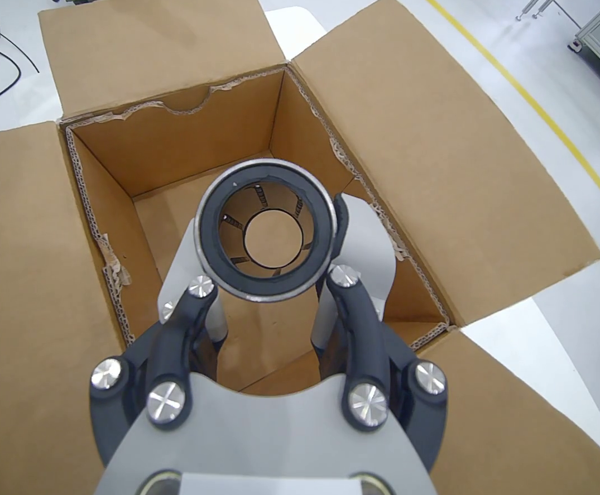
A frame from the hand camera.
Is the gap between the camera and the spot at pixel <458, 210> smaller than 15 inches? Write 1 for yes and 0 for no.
1
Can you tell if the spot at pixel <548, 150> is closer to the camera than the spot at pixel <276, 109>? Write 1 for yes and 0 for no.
0
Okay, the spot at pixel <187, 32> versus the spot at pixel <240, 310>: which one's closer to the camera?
That's the spot at pixel <187, 32>.
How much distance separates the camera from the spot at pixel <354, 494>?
Maybe 1.9 inches.
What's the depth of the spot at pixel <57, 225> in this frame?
That's 7.0 inches.
